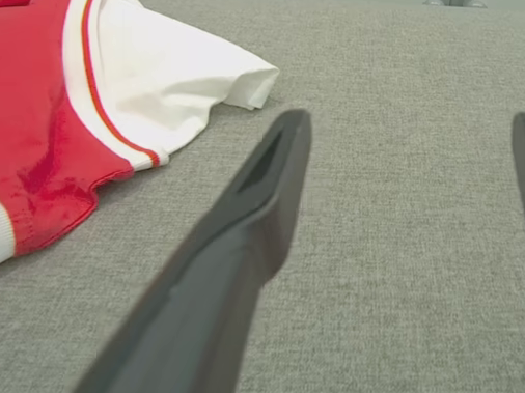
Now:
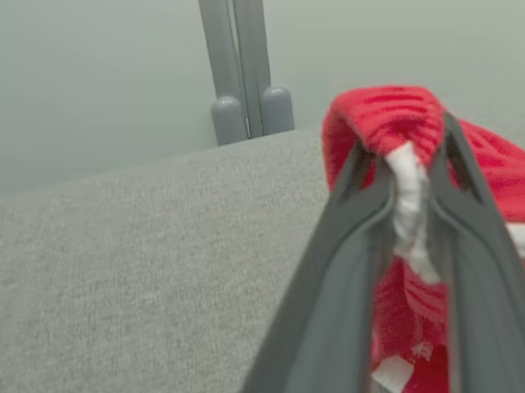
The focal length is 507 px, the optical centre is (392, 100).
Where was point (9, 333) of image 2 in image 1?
[317, 51]
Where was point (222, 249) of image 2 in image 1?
[459, 49]
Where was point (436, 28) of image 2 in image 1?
out of view
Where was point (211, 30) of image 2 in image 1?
out of view
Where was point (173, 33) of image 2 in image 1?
out of view
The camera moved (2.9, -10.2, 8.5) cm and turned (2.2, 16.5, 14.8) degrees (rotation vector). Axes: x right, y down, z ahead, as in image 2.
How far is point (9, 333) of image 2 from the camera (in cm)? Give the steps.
Match in image 1: (317, 51)
Lens distortion: too large to triangulate
Depth ≈ 22.8 cm
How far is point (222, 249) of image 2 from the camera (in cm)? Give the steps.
Match in image 1: (459, 49)
Lens distortion: small
Corrected for the turn = (459, 49) rotated by (-2.2, -16.5, -14.8) degrees = (301, 72)
Parallax in y = 72 − 249 = -177 px
Pixels from centre = 72 − 100 = -28 px
Depth = (focal length × move down − pixels from centre × move ahead) / parallax = (507 × (-10.2) − (-28) × 8.5) / (-177) = (-5171.4 − (-238)) / (-177) = -4933.4 / (-177) = 27.9 cm
